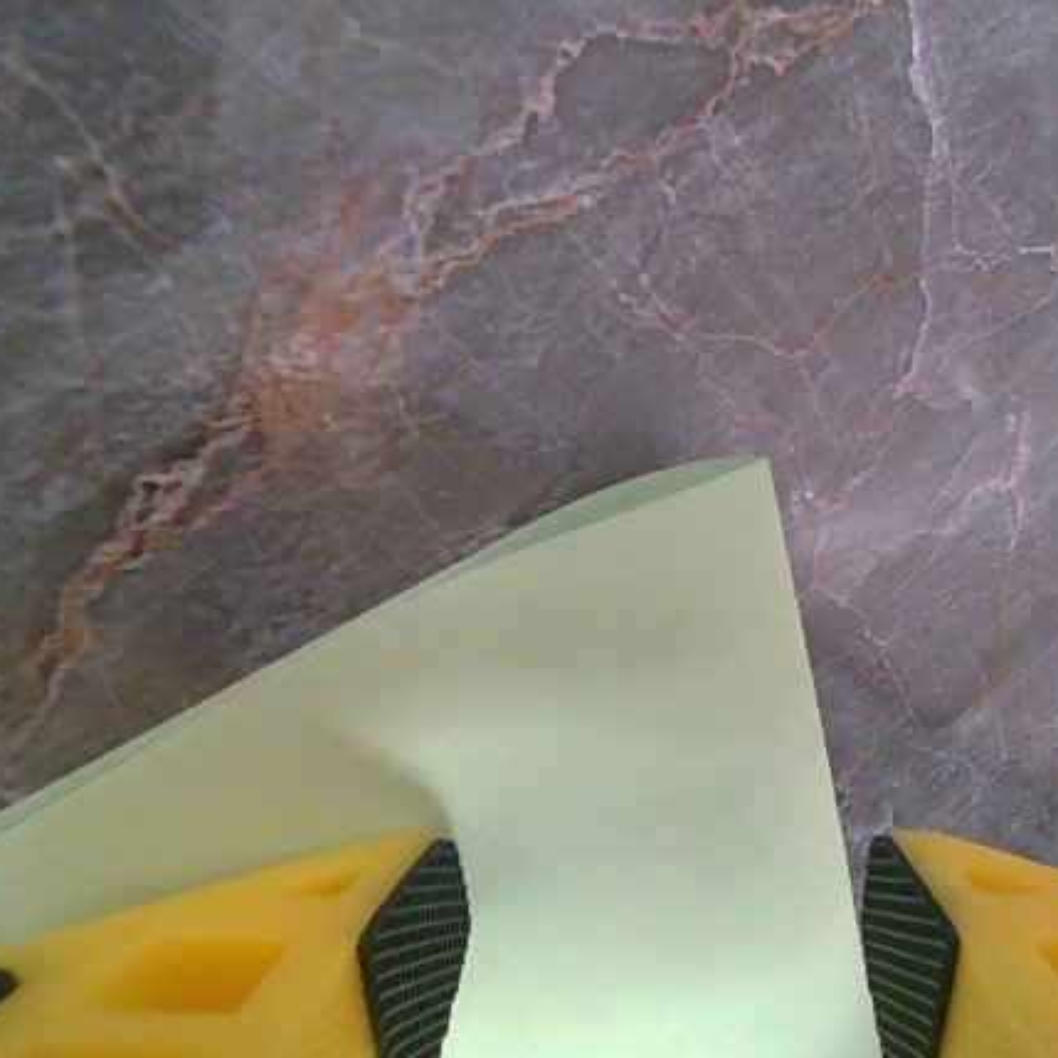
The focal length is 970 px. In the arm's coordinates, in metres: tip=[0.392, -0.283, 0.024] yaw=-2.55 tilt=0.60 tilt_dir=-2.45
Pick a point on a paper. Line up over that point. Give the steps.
Paper: at (610, 736)
Spot straight below the gripper: (609, 822)
Gap right in the image ≈ 0.000 m
Gap up in the image ≈ 0.011 m
Image right, in the arm's axes = (cos(yaw), sin(yaw)) = (cos(-2.55), sin(-2.55)) = (-0.830, -0.558)
Image up, in the arm's axes = (-sin(yaw), cos(yaw)) = (0.558, -0.830)
Move = gap right × image right + gap up × image up = 0.000 × (-0.830, -0.558) + 0.011 × (0.558, -0.830) = (0.006, -0.009) m
Target = tip + move = (0.392, -0.283) + (0.006, -0.009) = (0.398, -0.292) m
Length of the move = √(0.006² + (-0.009)²) = 0.011 m
Lined up before moving (within 0.02 m)? 0.011 < 0.02, so yes
